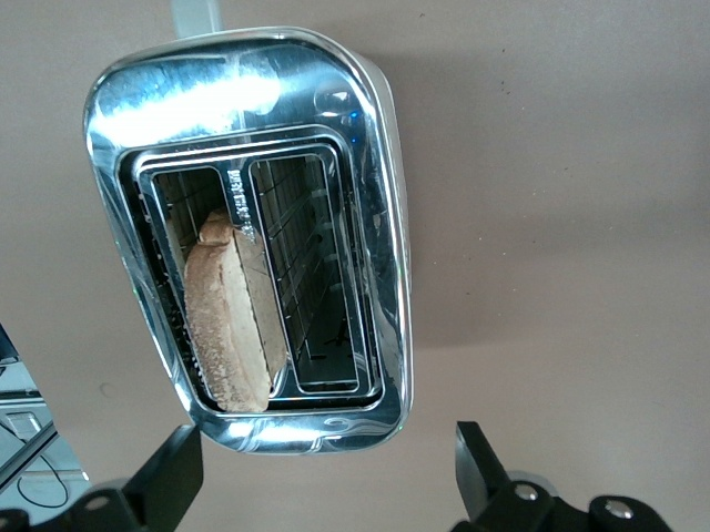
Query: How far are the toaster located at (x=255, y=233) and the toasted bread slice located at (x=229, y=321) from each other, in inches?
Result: ~1.9 inches
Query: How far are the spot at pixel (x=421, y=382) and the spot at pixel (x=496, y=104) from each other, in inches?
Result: ~11.5 inches
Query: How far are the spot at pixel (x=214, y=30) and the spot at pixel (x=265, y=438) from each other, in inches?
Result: ~9.5 inches
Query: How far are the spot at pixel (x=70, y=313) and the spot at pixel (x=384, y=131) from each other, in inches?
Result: ~17.7 inches
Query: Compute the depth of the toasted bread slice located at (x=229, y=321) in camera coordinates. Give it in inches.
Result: Its depth is about 7.8 inches.
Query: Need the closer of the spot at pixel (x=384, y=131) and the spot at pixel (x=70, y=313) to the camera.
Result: Pretty sure it's the spot at pixel (x=384, y=131).
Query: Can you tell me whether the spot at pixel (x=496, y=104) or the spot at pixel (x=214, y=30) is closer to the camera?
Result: The spot at pixel (x=214, y=30) sits closer.
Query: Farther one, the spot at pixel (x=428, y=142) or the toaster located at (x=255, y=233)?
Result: Looks like the spot at pixel (x=428, y=142).
